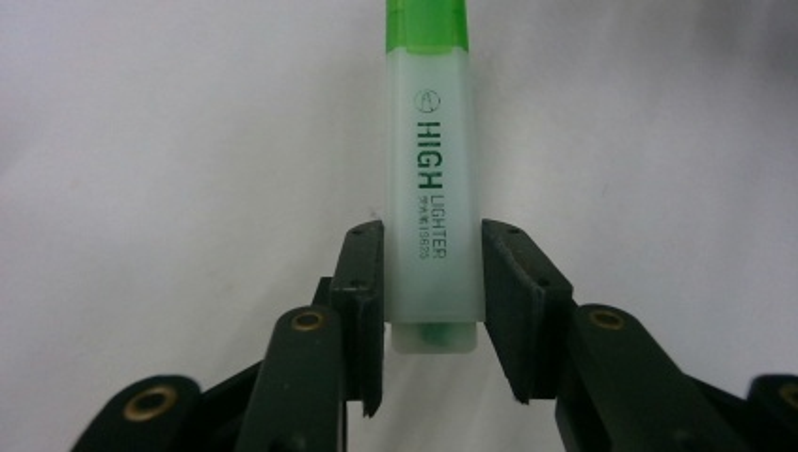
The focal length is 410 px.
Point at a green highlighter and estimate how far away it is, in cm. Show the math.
Pixel: (433, 249)
Endpoints: (387, 176), (474, 175)
Apparent size = sqrt((474 - 387)**2 + (176 - 175)**2) = 87 px
Real size ~ 1.9 cm
Distance from the camera = focal length * real size / apparent size = 410 * 1.9 / 87 = 9.0 cm
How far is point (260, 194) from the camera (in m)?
0.157
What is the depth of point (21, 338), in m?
0.138
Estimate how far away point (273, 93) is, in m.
0.176
